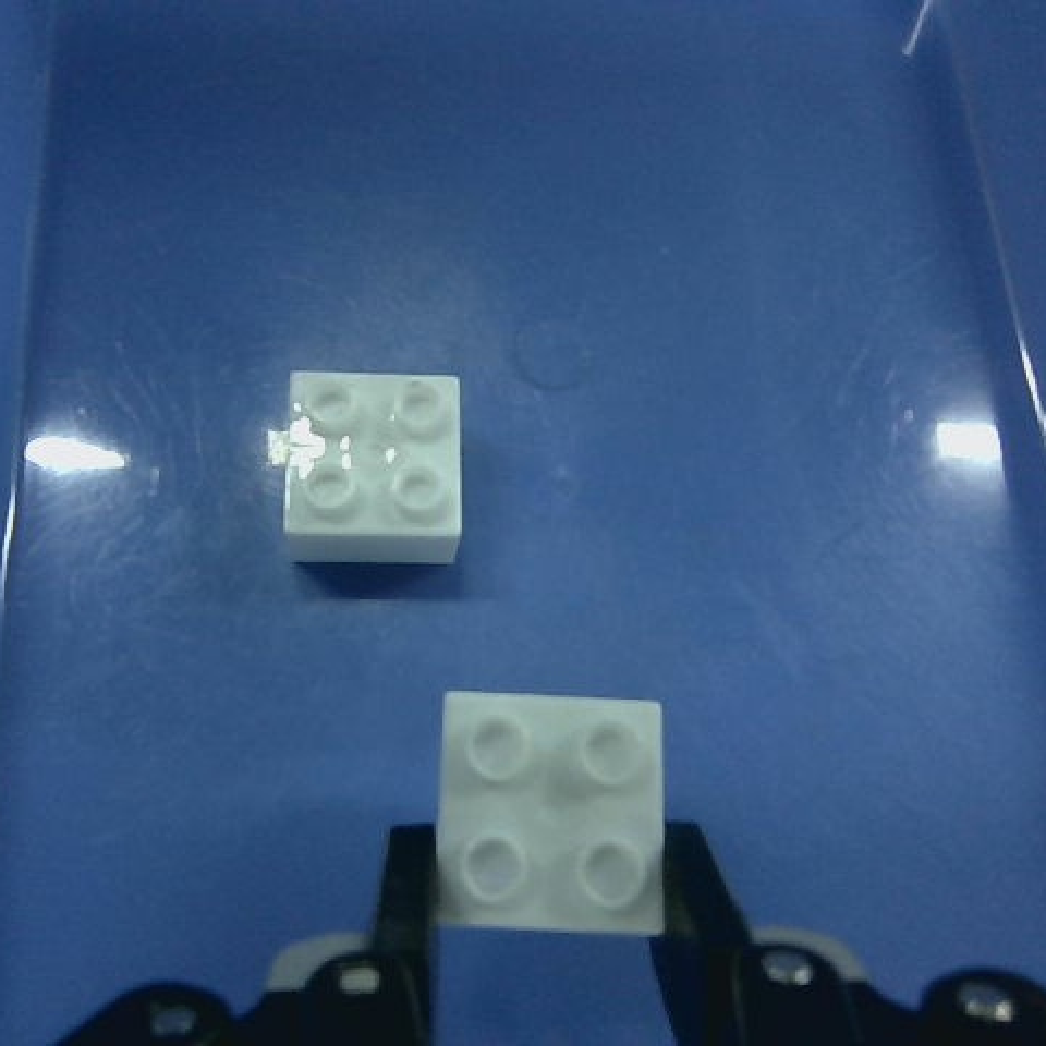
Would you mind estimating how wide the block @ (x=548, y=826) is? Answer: Approx. 1.2 in.
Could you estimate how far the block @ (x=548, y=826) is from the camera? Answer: Approx. 5.6 in.
